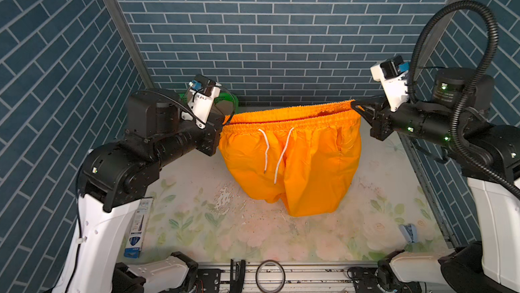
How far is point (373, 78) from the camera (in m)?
0.458
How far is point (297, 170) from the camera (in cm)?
67.6
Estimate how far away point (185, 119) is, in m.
0.467
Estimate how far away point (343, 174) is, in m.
0.865
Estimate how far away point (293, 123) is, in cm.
55.7
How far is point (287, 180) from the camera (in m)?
0.709
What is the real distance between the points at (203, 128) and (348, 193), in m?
0.676
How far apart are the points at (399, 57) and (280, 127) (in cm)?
27.6
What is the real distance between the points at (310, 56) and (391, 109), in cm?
67.3
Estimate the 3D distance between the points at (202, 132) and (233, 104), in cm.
70.4
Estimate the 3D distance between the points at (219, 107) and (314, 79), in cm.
46.6
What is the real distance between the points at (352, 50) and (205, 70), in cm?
65.0
